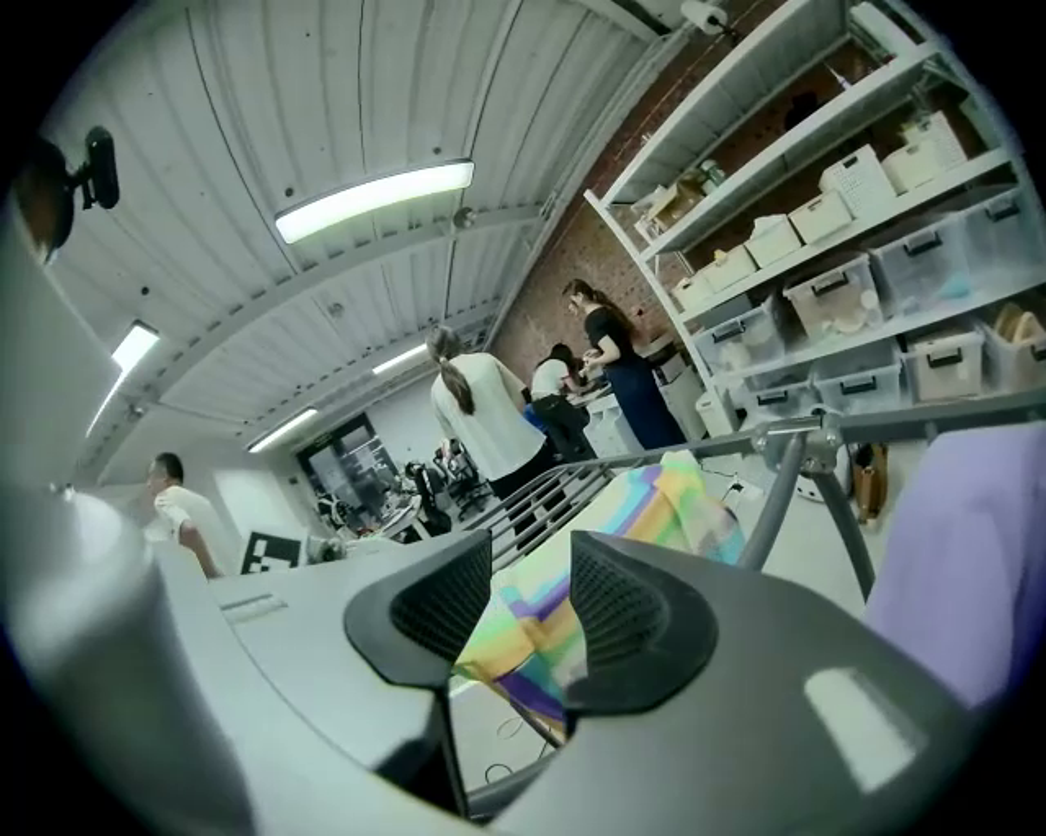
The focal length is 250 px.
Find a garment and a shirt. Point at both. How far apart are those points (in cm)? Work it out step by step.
Garment: at (499, 440), depth ≈ 121.0 cm
Shirt: at (549, 376), depth ≈ 240.5 cm
Gap across the image ≈ 60.3 cm
Depth gap = 240.5 - 121.0 = 119.5 cm
Total distance = √(gap across the image² + depth gap²) = √(60.3² + 119.5²) = 133.9 cm
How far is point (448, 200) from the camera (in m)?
1.689
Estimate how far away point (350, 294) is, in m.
2.039
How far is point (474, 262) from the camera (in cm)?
280.0
